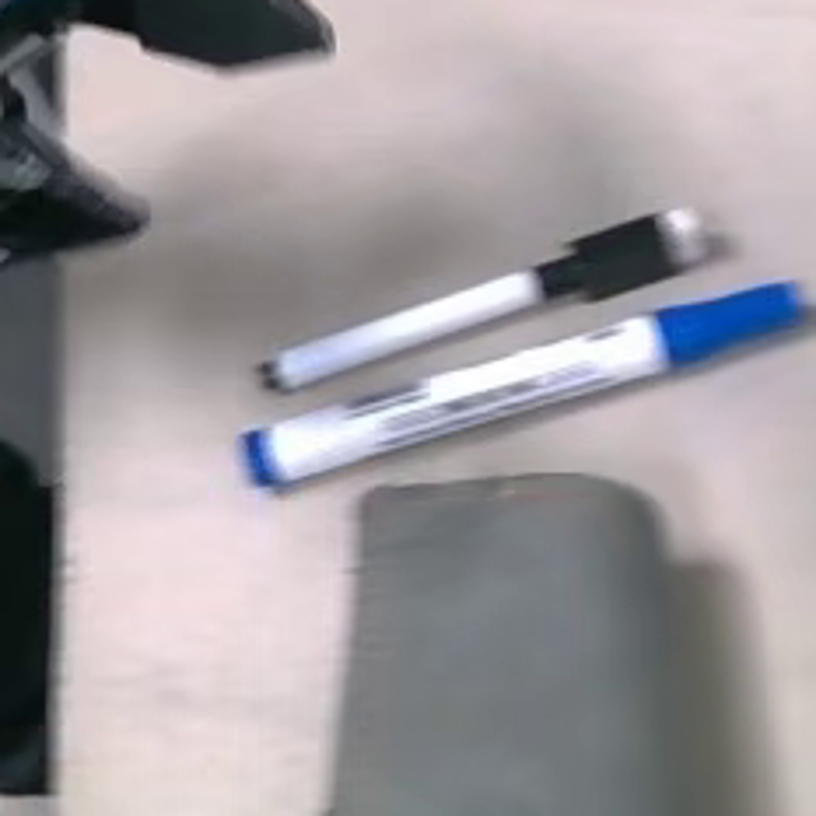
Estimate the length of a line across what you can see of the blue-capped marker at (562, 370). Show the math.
Actual span ≈ 12.6 cm
Edges: (245, 465), (799, 301)
Span in the image = √((799 - 245)² + (465 - 301)²) = 578 px
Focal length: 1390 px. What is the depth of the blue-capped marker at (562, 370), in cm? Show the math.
Distance = focal length × actual span / span in the image = 1390 × 12.6 / 578 = 30.3 cm
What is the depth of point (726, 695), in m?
0.24
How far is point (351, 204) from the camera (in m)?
0.39
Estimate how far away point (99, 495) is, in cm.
34.1
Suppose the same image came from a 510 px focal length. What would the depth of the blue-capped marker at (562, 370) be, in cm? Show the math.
Distance = focal length × actual span / span in the image = 510 × 12.6 / 578 = 11.1 cm
